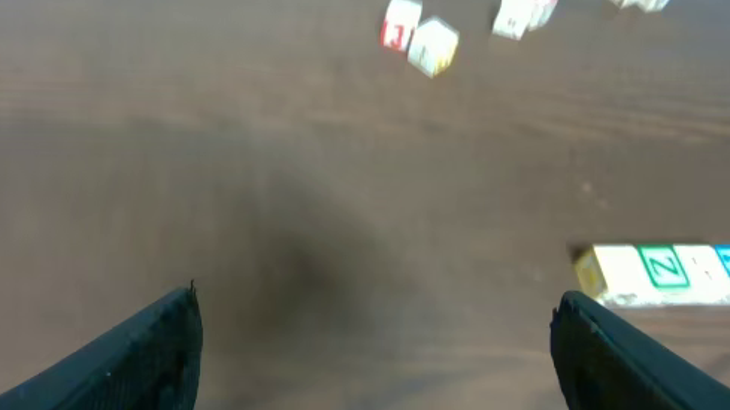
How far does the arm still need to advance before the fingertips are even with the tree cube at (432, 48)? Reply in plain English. Moving straight along its axis, the tool tip reaches the level of the tree cube at (432, 48) after 13.5 in.
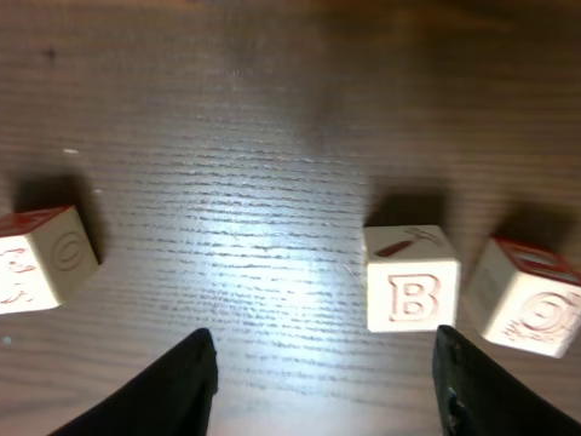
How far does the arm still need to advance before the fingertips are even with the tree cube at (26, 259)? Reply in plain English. Moving straight along its axis, the tool tip reaches the level of the tree cube at (26, 259) after 1.7 in.
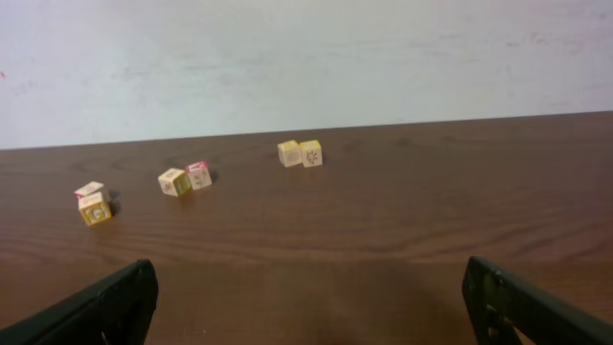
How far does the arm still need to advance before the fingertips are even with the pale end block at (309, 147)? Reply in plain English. Moving straight along its axis, the tool tip reaches the level of the pale end block at (309, 147) after 14.9 in.
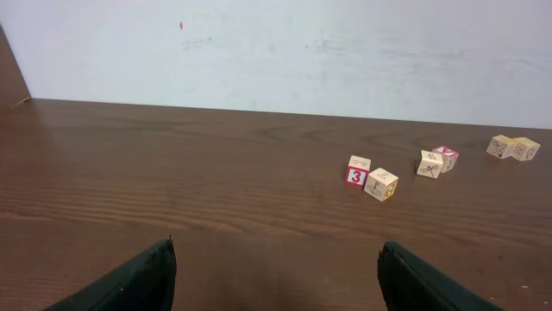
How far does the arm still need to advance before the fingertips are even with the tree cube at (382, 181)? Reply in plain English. Moving straight along its axis, the tool tip reaches the level of the tree cube at (382, 181) after 9.7 in.
